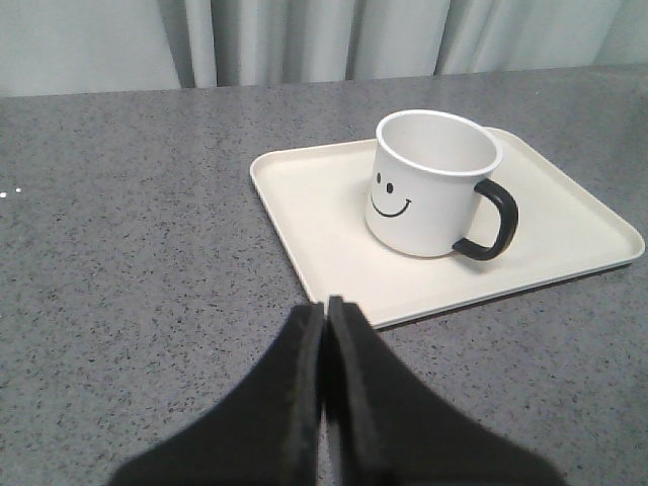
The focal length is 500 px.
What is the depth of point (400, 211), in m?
0.364
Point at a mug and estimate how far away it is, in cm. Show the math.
Location: (401, 213)
Edges: (435, 255), (455, 116)
Size in pixels = sqrt((455 - 435)^2 + (255 - 116)^2) = 140 px
Actual size ≈ 11.2 cm
Depth = focal length * actual size / size in pixels = 500 * 11.2 / 140 = 40.0 cm
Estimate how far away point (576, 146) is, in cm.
57.8
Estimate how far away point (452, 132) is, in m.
0.398
